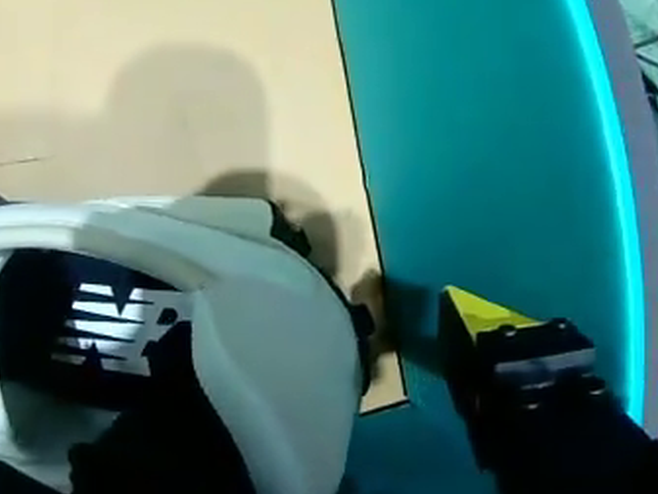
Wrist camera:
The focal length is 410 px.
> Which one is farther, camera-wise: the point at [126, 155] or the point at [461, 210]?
the point at [126, 155]
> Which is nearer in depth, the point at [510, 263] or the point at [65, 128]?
the point at [510, 263]
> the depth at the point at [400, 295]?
7.1 in
